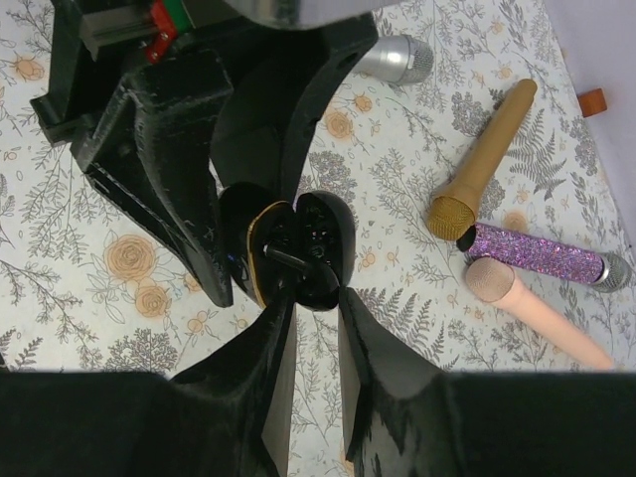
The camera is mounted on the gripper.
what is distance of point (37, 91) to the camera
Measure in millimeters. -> Seen from the camera, point (37, 91) lies at a depth of 351 millimeters.
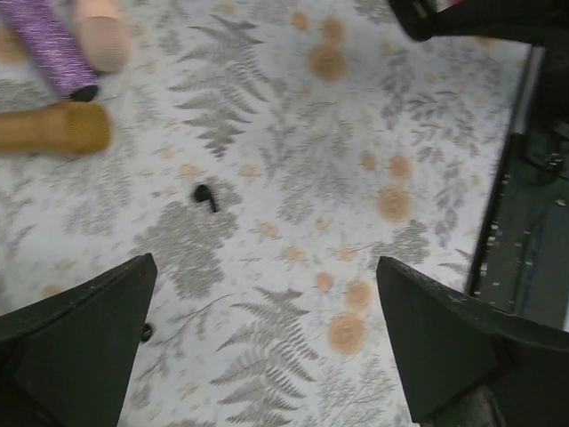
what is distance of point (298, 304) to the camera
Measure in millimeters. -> Seen from the camera, point (298, 304) lies at a depth of 379 millimeters.
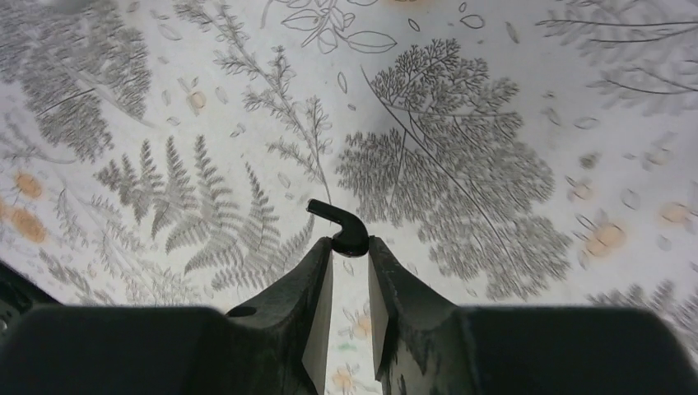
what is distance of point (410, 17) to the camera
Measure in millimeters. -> Seen from the camera, point (410, 17) lies at a depth of 139 millimeters.
